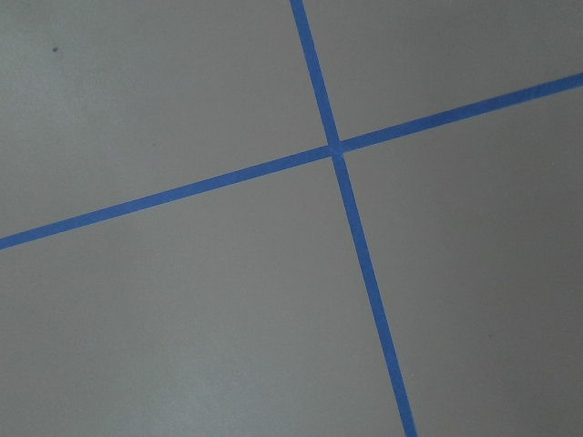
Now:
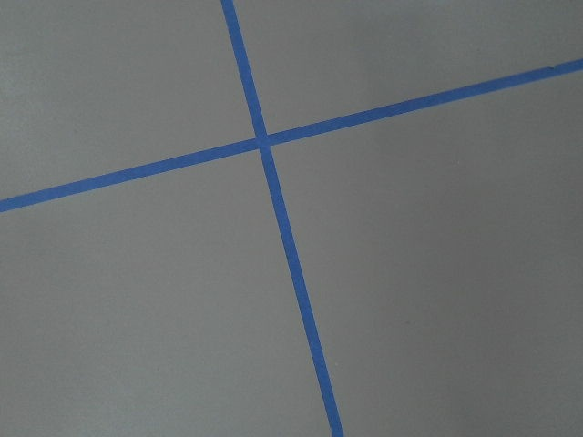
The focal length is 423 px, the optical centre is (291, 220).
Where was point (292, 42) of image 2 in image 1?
[366, 40]
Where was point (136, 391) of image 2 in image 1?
[217, 390]
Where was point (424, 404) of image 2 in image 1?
[505, 418]
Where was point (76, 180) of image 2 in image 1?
[157, 192]
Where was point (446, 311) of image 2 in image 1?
[533, 325]
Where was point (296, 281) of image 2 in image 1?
[370, 291]
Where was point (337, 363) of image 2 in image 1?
[413, 373]
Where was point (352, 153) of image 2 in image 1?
[431, 157]
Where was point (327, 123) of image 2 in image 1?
[403, 126]
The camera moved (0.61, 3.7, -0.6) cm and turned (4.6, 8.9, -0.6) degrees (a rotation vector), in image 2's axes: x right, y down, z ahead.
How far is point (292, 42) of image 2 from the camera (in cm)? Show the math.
Match in image 1: (366, 40)
Lens distortion: small
With the camera's turn undone = (366, 40) rotated by (-4.6, -8.9, 0.6) degrees = (300, 82)
Shift in y = 82 - 42 = 40 px
Pixels from centre = 82 - 220 = -138 px
Depth = (focal length * move down - pixels from centre * move ahead) / shift = (423 * 3.7 - (-138) * (-0.6)) / 40 = (1565.1 - 82.8) / 40 = 1482.3 / 40 = 37.1 cm
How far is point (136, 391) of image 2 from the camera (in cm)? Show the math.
Match in image 1: (217, 390)
Lens distortion: small
With the camera's turn undone = (217, 390) rotated by (-4.6, -8.9, 0.6) degrees = (140, 438)
Shift in y = 438 - 391 = 47 px
Pixels from centre = 438 - 220 = 218 px
Depth = (focal length * move down - pixels from centre * move ahead) / shift = (423 * 3.7 - 218 * (-0.6)) / 47 = (1565.1 - (-130.8)) / 47 = 1695.9 / 47 = 36.1 cm
